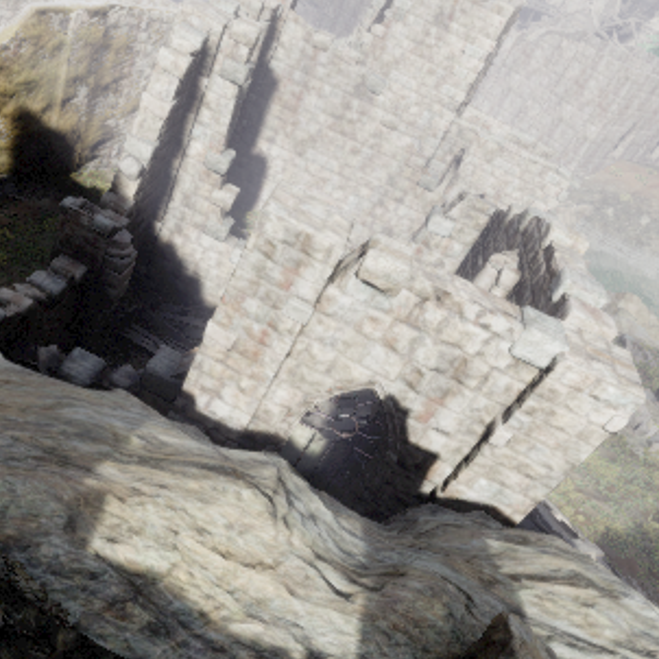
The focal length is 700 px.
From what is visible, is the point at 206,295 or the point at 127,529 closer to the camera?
the point at 127,529

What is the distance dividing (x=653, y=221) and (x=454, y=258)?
42150 millimetres

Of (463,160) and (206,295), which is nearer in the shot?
(206,295)

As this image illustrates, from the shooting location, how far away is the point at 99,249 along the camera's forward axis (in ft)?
53.5

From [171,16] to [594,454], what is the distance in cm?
2155

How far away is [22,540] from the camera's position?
4.64 metres

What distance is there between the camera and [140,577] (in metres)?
4.91

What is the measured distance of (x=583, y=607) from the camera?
7236 mm

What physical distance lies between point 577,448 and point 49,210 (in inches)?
793

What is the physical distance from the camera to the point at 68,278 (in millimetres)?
15739

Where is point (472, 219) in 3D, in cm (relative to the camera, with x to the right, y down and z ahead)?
(362, -286, 2047)

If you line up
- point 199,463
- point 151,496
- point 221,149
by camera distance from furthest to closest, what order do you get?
point 221,149
point 199,463
point 151,496

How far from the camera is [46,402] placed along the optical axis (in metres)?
7.01

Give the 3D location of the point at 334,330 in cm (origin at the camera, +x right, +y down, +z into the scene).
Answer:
(0, 5, 1114)

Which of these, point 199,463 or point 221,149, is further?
point 221,149

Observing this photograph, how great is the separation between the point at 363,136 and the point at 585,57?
34.6 metres

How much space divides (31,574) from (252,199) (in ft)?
89.2

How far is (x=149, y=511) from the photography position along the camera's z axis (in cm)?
541

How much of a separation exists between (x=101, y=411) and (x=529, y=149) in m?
32.9

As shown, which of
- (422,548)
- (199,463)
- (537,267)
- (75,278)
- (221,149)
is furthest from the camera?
(221,149)

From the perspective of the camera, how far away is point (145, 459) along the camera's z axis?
6207 mm

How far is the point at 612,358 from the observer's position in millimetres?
11260

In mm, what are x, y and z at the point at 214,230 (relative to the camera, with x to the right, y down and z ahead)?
(-3607, -2960, 21368)
